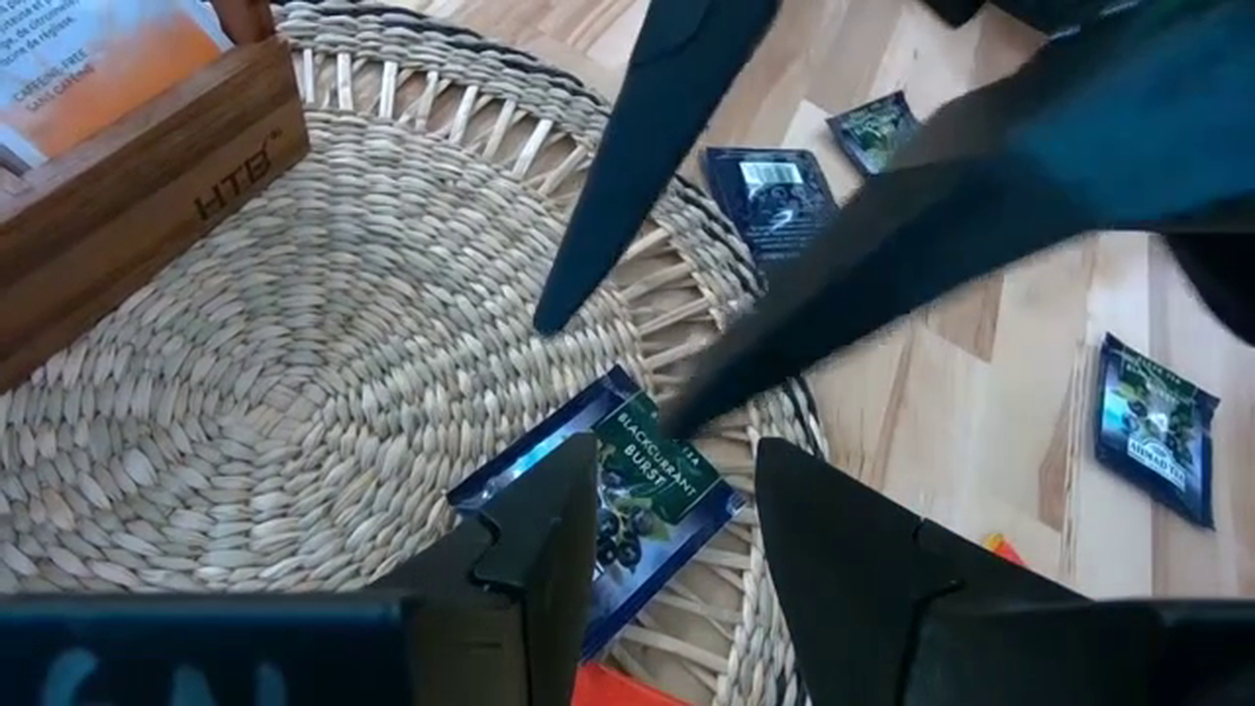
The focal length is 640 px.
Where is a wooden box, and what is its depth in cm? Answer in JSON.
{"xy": [106, 208], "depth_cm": 17.2}
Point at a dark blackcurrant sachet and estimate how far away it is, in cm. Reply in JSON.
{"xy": [769, 185], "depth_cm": 29.7}
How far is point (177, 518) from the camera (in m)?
0.173
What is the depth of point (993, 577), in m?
0.062
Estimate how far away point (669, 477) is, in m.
0.212
